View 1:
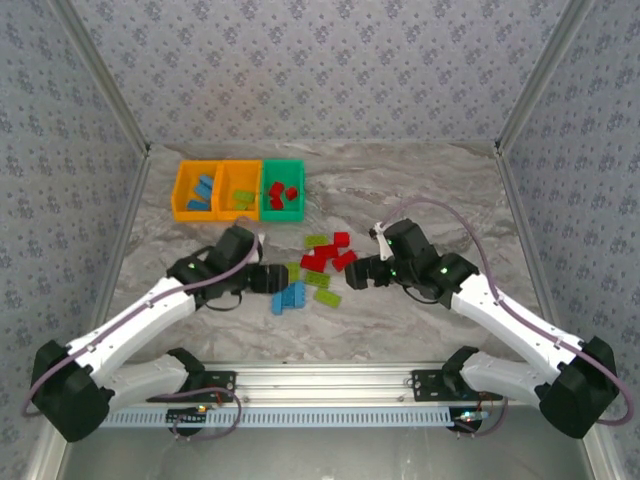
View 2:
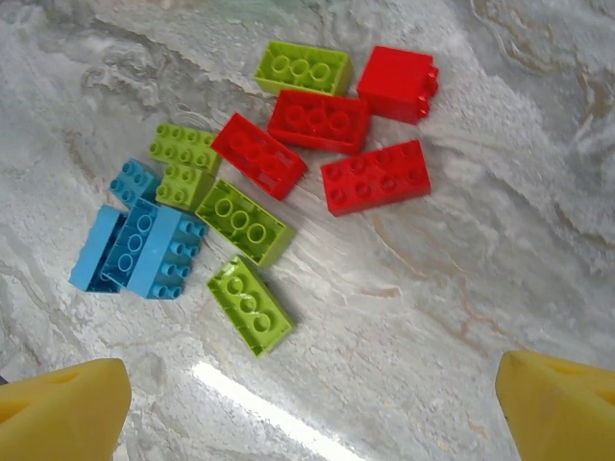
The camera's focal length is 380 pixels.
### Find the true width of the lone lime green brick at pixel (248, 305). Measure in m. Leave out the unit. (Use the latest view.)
0.034

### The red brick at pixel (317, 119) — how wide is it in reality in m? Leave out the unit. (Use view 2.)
0.036

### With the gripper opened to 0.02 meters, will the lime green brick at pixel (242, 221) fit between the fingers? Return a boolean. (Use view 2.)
False

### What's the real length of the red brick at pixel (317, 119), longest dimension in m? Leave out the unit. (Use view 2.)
0.067

